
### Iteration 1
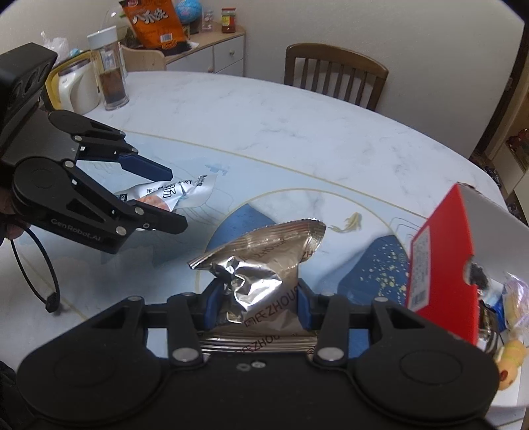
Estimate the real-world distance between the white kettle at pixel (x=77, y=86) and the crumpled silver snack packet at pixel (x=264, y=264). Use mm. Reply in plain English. Around 594 mm.
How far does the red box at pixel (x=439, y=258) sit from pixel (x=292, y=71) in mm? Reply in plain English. ~1005 mm

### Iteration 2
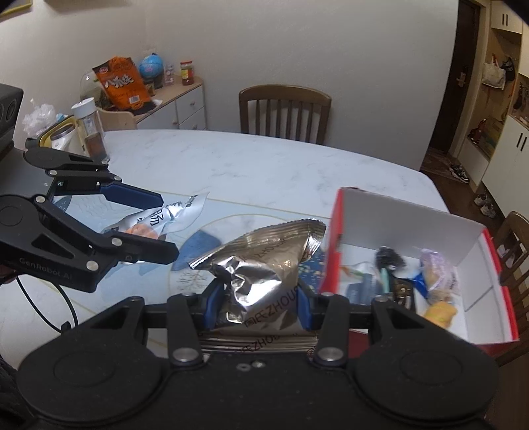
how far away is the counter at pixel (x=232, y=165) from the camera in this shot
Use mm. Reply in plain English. The camera is 566 mm from the counter at pixel (x=232, y=165).

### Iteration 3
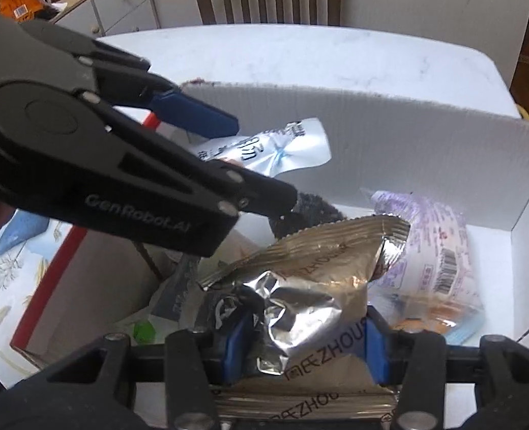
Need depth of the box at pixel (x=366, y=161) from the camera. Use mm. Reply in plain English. The box at pixel (x=366, y=161) sits about 267 mm away.
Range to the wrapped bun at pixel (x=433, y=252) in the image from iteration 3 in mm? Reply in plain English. Around 202 mm.
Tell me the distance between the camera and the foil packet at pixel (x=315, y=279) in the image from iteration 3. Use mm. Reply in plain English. Estimated at 127 mm.

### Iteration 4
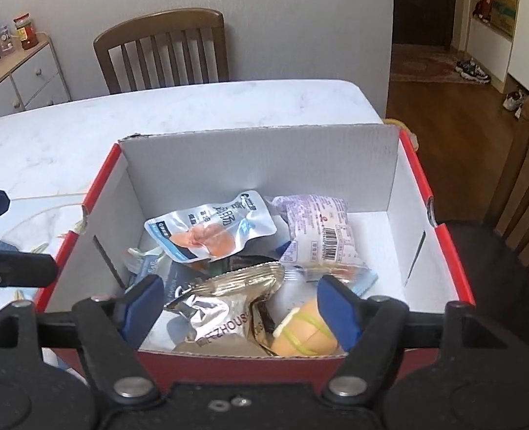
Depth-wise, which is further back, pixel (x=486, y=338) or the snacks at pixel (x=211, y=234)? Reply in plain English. It would be the snacks at pixel (x=211, y=234).
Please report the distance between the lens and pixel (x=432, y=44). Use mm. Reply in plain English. Estimated at 2607 mm.
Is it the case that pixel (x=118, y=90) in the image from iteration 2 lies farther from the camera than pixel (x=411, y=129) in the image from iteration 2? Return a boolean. false
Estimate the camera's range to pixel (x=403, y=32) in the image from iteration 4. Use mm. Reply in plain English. Looks like 2548 mm.
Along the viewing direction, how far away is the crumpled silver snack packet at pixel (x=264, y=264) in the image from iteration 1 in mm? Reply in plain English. The camera is 128 mm from the crumpled silver snack packet at pixel (x=264, y=264) in the image from iteration 1.
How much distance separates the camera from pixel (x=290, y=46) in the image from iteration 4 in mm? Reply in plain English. I'd estimate 1197 mm.
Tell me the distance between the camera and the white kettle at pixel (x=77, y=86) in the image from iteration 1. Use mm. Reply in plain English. It's about 376 mm away.
